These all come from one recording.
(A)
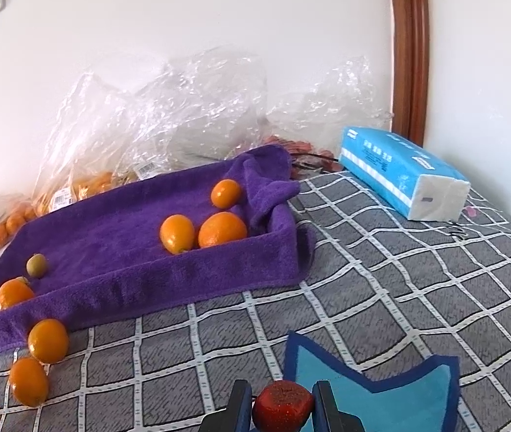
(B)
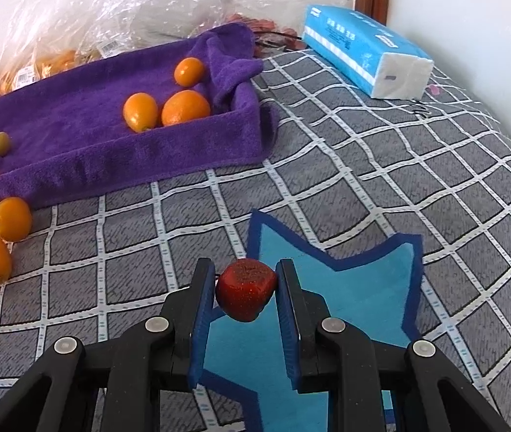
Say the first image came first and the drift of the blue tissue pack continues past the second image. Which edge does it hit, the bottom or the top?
the top
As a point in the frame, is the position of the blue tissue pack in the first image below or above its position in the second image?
below
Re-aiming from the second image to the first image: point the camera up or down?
up
